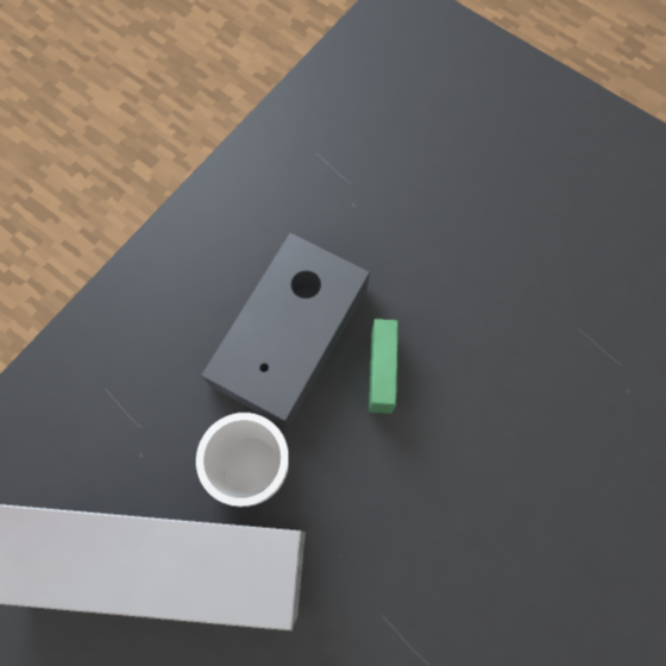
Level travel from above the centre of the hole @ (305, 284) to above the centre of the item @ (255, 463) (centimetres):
13 cm
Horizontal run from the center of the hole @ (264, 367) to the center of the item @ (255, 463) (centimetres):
7 cm
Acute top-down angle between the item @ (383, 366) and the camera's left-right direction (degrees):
87°
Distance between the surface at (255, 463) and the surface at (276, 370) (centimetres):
7 cm
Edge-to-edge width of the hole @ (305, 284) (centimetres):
2 cm
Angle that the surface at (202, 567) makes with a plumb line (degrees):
90°
